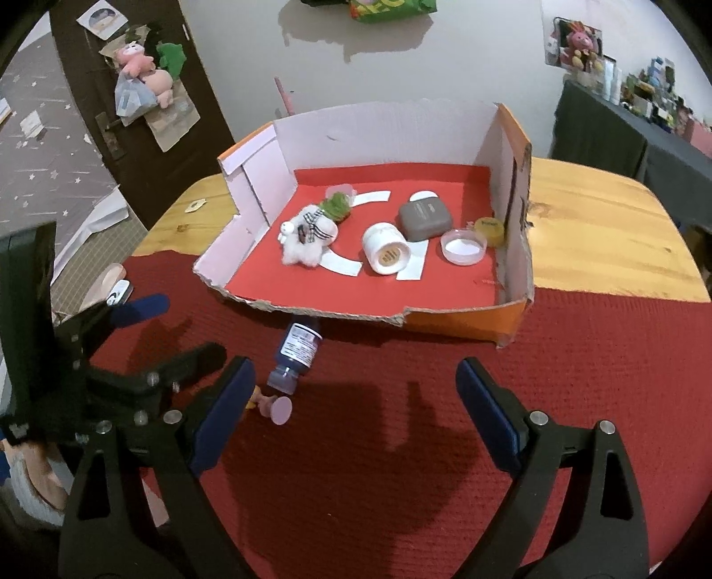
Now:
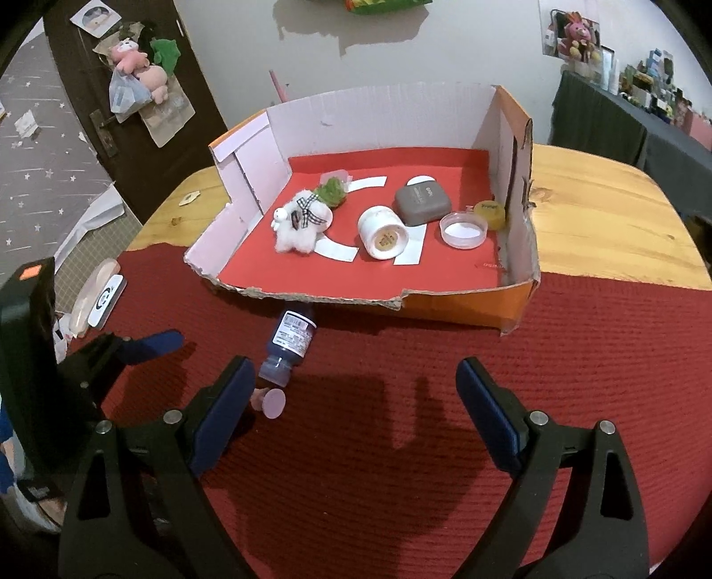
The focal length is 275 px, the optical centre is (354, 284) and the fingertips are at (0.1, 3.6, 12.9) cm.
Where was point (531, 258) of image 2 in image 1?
[527, 278]
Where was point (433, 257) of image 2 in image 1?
[434, 272]
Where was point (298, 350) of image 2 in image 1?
[305, 360]
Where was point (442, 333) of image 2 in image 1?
[441, 346]
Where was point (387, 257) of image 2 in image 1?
[390, 272]
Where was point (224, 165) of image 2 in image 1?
[232, 177]
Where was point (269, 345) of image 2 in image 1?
[277, 355]
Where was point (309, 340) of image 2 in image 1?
[315, 352]
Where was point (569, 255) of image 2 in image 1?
[566, 270]
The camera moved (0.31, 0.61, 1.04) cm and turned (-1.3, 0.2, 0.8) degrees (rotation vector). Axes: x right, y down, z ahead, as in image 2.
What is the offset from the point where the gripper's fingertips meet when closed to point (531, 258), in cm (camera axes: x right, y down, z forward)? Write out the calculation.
Match in image 1: (527, 278)
Lens distortion: too large to triangulate
Estimated depth ≈ 13.5 cm
Right of the camera ≈ 10.3 cm
Down from the camera ≈ -1.5 cm
From the fingertips = (right, down, depth) - fingertips = (10.3, -1.5, 13.5) - (0.1, 3.6, 12.9) = (10.2, -5.1, 0.6) cm
Would the fingertips close on that exact spot? no
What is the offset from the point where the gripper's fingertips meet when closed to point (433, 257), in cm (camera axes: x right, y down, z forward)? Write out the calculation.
Match in image 1: (434, 272)
Lens distortion: small
With the camera's turn undone = (434, 272) rotated by (1.3, -0.2, -0.8) degrees = (433, 265)
Parallax in y = 265 - 257 = 8 px, too small to triangulate
Estimated depth ≈ 21.3 cm
Right of the camera ≈ 6.3 cm
Down from the camera ≈ -2.2 cm
From the fingertips = (right, down, depth) - fingertips = (6.3, -2.2, 21.3) - (0.1, 3.6, 12.9) = (6.2, -5.8, 8.4) cm
Would the fingertips close on that exact spot? no
